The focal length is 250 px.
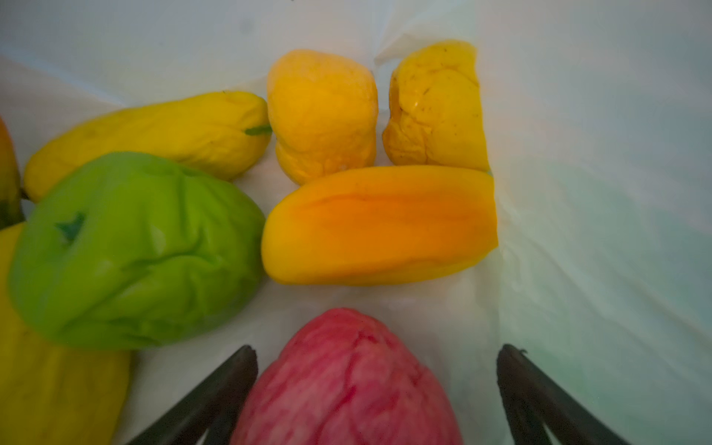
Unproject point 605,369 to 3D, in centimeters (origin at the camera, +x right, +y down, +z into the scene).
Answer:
(11.2, 7.1, 12.1)

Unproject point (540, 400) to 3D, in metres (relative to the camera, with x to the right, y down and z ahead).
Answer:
(0.046, 0.049, 0.070)

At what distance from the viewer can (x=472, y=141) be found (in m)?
0.119

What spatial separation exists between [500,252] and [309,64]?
0.136 metres

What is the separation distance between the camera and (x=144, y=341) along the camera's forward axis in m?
0.091

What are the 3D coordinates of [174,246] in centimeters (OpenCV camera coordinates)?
(-6.9, 1.0, 8.4)

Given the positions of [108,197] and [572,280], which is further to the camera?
[572,280]

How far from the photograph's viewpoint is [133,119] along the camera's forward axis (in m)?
0.122

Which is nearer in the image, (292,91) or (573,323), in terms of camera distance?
(292,91)

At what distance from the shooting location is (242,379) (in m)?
0.081

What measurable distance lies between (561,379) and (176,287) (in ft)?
0.553

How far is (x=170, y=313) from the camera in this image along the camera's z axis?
88 millimetres

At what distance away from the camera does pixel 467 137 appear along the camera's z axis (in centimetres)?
11.8

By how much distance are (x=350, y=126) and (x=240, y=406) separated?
10.8 centimetres

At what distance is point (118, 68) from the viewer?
0.670ft

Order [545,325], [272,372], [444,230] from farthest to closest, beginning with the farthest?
[545,325]
[444,230]
[272,372]

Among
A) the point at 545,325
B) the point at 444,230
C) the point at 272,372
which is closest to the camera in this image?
the point at 272,372

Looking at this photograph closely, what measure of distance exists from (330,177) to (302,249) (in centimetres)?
3.2

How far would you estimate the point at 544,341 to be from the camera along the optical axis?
0.125 meters

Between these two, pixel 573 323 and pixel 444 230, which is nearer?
pixel 444 230

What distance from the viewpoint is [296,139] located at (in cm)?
11.2

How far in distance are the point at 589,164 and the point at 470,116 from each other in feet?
0.399

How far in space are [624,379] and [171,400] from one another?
210mm
